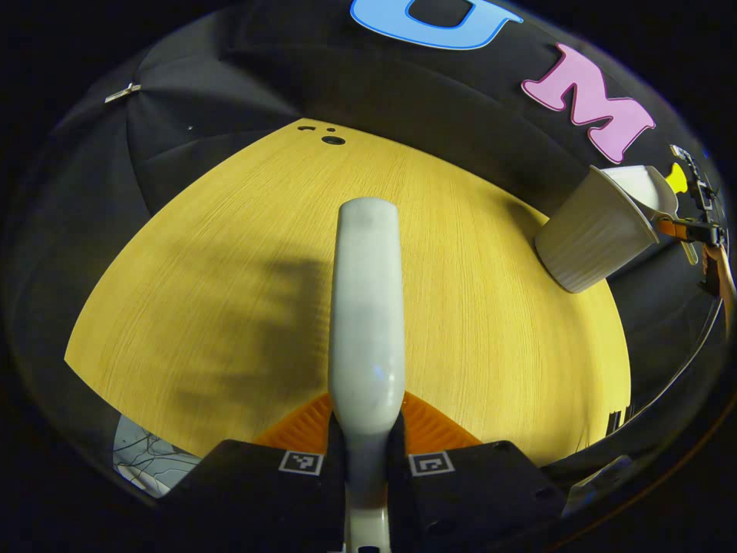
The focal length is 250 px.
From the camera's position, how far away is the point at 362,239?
133mm

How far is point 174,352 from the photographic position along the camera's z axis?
168 mm

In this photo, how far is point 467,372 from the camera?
238 millimetres

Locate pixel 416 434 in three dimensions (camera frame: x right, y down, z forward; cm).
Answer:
(2.2, 8.1, 8.8)

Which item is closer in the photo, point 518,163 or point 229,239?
point 229,239

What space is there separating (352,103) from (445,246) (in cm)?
45.8

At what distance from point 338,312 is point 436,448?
0.086 metres

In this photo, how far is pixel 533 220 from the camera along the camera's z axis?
20.87 inches

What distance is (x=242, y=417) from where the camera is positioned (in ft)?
0.513

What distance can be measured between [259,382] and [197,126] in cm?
66.0

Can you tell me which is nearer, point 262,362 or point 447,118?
point 262,362

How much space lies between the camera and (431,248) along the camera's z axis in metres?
0.339

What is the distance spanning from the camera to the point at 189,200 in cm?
27.8

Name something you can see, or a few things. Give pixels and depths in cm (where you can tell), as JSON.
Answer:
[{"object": "bin", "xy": [594, 238]}, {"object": "bare yellow counter", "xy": [218, 292], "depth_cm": 22.1}]

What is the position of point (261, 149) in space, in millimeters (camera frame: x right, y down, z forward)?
(-210, -288, 393)

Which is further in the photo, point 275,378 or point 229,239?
point 229,239

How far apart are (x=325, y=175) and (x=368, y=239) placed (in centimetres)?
30.6

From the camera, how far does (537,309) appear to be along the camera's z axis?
0.330m
